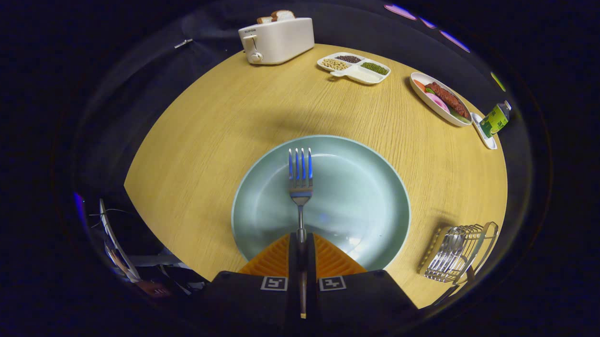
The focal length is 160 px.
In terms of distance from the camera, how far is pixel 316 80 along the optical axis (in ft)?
0.922

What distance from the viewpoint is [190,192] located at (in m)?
0.203

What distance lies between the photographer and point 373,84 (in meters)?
0.265

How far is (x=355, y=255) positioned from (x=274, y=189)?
0.134 meters

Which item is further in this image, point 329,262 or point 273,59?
point 273,59

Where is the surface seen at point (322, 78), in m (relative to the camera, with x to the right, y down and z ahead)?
(0.047, -0.225, 0.284)

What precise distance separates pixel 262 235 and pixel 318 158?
0.415 ft

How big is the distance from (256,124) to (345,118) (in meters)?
0.145

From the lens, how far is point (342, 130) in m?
0.224

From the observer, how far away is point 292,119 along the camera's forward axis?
240 millimetres

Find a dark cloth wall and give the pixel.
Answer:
(357, 30)

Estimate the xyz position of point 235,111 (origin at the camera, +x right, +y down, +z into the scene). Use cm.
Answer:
(-12.2, -12.6, 26.2)

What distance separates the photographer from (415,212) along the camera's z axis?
0.167m

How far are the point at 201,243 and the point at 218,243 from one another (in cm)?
3.5

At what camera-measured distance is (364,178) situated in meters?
0.182

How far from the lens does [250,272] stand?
0.073 metres

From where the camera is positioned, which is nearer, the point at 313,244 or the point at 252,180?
the point at 313,244
